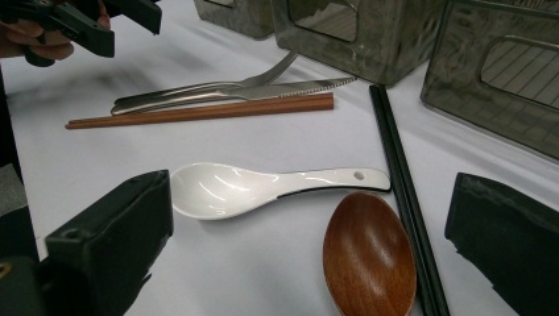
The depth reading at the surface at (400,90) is 0.237 m.
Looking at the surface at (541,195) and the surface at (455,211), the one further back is the surface at (541,195).
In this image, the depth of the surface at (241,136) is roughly 0.226 m.
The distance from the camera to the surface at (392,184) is 0.174 m.
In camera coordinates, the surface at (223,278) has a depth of 0.149 m.
